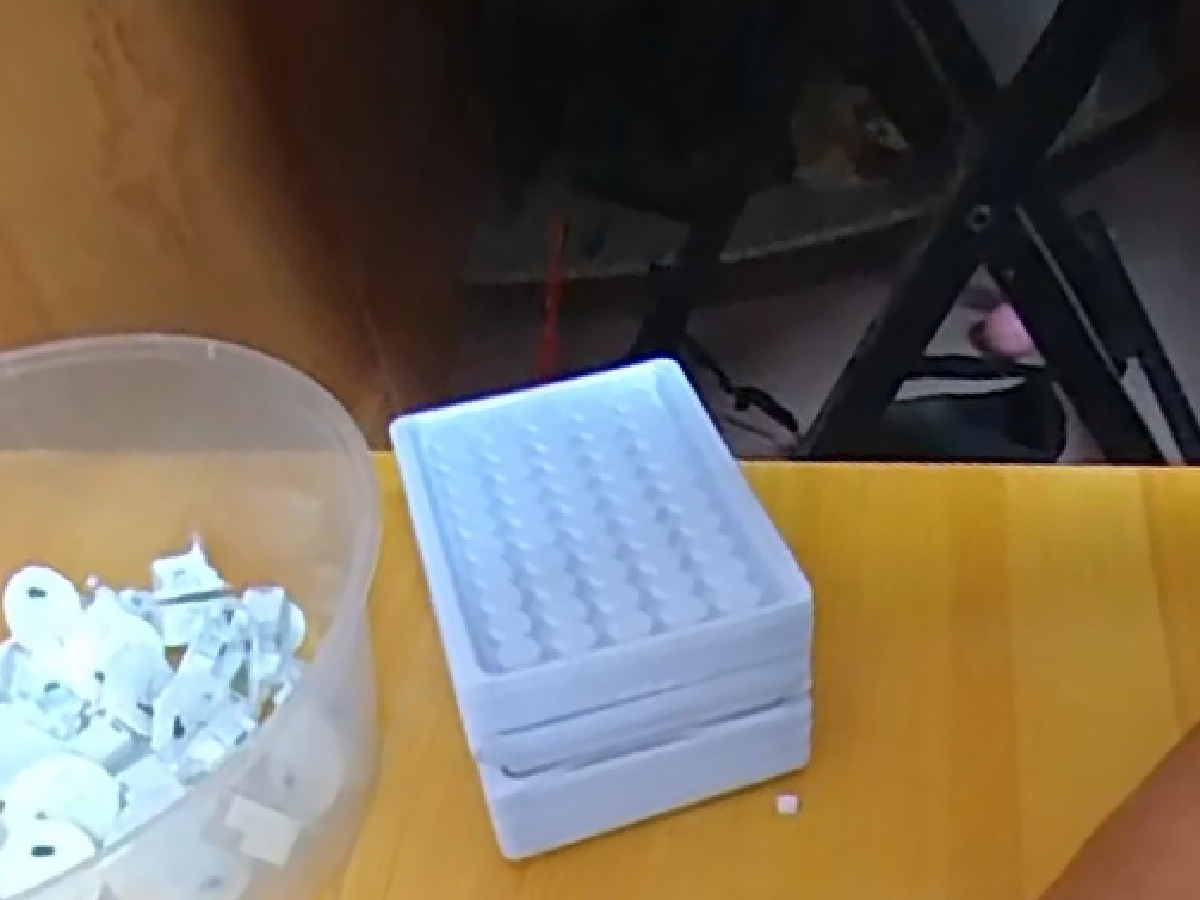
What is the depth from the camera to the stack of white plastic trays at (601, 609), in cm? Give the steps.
Opposite edges: (563, 380), (676, 810)
Physical size across the view ≈ 14.0 cm
Size in the image = √((676 - 563)² + (810 - 380)²) = 445 px
Focal length ≈ 1350 px
Distance = focal length · physical size / size in the image = 1350 · 14.0 / 445 = 42.5 cm
